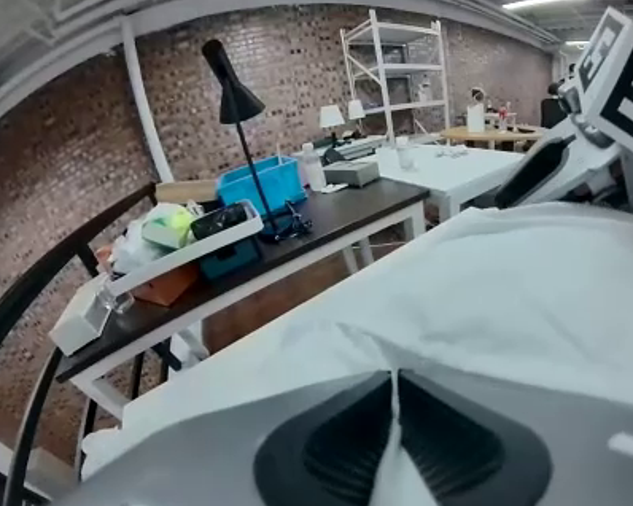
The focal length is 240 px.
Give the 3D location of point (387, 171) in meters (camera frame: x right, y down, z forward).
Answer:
(0.278, -0.340, 0.926)

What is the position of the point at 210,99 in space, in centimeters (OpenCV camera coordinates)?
(-109.9, -145.9, 215.3)

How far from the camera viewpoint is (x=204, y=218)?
0.583m

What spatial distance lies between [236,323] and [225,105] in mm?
1393

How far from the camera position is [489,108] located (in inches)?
126.28

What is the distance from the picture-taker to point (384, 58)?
7.989ft

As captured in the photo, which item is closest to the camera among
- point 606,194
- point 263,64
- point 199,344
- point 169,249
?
point 606,194

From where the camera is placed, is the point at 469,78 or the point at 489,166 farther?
the point at 469,78

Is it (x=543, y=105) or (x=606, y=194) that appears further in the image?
(x=543, y=105)

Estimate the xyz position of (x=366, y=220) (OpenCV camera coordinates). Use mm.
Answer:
(133, -89, 638)

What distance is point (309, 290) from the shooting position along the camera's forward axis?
170.4cm

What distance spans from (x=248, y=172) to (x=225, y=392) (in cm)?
107.1

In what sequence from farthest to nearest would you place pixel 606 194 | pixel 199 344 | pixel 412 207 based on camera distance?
pixel 199 344
pixel 412 207
pixel 606 194

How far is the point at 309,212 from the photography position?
779 mm

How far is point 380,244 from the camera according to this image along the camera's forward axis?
1941mm

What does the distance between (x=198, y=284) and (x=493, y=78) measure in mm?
5267

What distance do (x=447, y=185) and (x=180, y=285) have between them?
2.570ft

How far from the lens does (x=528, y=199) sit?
5.60 inches

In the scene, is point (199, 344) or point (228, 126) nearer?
point (199, 344)

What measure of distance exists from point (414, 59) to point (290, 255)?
137.76 inches

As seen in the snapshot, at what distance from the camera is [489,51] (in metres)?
2.744

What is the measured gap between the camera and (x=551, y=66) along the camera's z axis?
127.58 inches

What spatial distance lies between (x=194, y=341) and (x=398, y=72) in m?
3.261
